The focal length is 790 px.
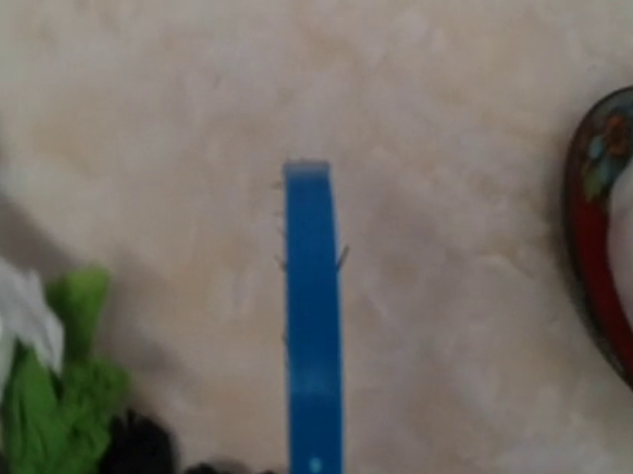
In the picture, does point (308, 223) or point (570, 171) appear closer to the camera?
point (308, 223)

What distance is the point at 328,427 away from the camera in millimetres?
111

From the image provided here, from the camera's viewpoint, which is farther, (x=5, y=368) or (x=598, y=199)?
(x=598, y=199)

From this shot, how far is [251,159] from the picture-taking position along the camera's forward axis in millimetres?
261

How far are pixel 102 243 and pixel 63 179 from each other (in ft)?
0.077

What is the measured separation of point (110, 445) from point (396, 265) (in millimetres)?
116

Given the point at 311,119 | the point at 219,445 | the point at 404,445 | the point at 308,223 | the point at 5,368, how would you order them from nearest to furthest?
1. the point at 308,223
2. the point at 5,368
3. the point at 219,445
4. the point at 404,445
5. the point at 311,119

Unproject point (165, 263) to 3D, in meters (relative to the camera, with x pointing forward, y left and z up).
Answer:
(0.237, 0.046, -0.008)

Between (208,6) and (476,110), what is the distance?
0.114 metres

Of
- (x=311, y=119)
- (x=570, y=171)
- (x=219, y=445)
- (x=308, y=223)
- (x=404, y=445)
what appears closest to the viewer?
(x=308, y=223)

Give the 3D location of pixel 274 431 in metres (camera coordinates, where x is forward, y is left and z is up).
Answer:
(0.235, 0.013, -0.059)

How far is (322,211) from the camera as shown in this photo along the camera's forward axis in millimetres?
128

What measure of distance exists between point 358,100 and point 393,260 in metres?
0.062

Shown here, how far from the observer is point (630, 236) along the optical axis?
0.283 m

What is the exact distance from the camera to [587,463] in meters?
0.280

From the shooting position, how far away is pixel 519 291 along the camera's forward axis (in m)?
0.291

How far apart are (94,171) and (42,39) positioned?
4.9 cm

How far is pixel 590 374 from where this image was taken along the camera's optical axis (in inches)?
11.54

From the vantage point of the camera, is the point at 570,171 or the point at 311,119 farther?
the point at 570,171

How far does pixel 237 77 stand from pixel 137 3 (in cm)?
4.4

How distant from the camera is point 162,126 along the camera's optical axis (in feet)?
0.824

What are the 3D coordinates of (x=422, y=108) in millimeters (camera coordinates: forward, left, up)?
(299, -41, 50)

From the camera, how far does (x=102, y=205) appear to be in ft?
0.769
